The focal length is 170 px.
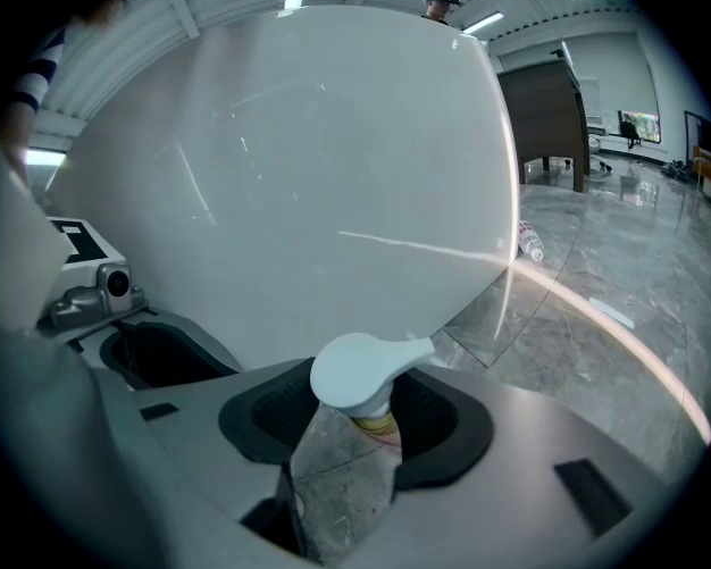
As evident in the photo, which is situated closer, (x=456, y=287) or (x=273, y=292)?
(x=273, y=292)

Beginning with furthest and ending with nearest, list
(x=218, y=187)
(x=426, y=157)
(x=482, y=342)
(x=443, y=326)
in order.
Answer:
(x=443, y=326) → (x=482, y=342) → (x=426, y=157) → (x=218, y=187)

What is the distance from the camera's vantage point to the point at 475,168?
0.702 ft

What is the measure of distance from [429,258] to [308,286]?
0.599 feet

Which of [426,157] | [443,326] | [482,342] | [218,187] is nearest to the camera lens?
[218,187]

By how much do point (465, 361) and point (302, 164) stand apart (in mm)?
374

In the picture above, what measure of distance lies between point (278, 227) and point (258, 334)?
0.139 m

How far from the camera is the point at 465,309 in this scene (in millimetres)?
346

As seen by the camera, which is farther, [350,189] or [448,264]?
[448,264]

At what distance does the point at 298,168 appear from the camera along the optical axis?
0.469ft

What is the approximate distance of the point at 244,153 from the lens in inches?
4.68

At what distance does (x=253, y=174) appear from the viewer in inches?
5.14

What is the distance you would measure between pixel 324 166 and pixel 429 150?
0.143 metres

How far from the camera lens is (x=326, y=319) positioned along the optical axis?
0.229 m

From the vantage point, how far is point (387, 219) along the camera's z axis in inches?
7.89

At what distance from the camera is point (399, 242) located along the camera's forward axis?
8.65 inches

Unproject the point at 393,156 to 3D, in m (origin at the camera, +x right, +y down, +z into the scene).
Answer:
(0.044, -0.148, 0.169)

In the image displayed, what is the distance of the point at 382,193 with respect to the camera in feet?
0.603

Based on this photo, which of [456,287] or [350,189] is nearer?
[350,189]

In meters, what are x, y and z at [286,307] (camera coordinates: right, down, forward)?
(-0.084, 0.028, 0.202)

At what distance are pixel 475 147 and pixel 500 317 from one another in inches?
12.60

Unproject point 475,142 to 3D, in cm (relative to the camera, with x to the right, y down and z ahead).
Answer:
(19.3, -22.8, 19.4)

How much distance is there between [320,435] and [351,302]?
0.242 meters
